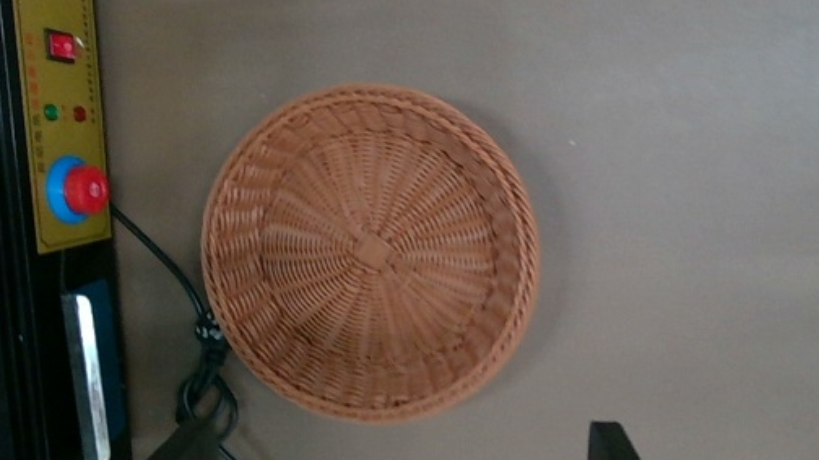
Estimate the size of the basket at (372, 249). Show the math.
Actual size ≈ 29.0 cm
Edges: (370, 85), (370, 421)
Apparent size = 421 - 85 = 336 px
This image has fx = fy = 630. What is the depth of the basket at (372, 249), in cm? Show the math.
Depth = focal length * actual size / apparent size = 630 * 29.0 / 336 = 54.4 cm
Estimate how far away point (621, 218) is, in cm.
56.9
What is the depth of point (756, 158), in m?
0.55
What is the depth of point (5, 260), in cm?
47.5
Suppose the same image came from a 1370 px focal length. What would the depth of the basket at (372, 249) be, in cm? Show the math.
Depth = focal length * actual size / apparent size = 1370 * 29.0 / 336 = 118.2 cm
